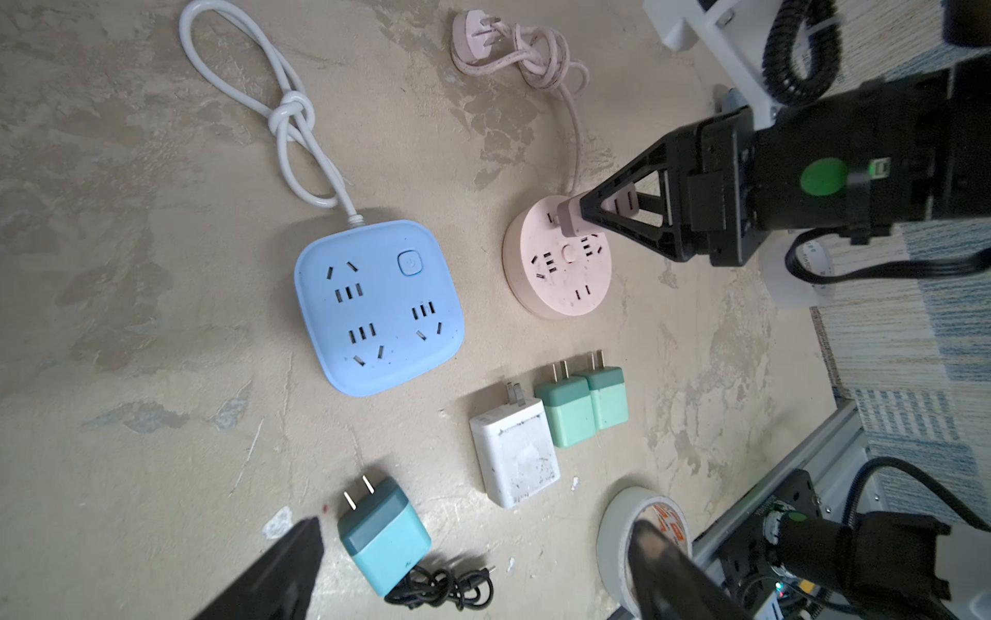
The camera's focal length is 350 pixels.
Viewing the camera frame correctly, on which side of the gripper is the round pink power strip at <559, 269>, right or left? right
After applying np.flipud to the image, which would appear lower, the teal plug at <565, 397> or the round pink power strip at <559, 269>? the round pink power strip
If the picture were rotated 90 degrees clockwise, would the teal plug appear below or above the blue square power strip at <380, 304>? below
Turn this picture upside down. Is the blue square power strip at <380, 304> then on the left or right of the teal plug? right
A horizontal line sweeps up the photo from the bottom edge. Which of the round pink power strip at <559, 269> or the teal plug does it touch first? the teal plug
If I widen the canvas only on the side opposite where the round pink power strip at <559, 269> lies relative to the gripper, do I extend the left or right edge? left
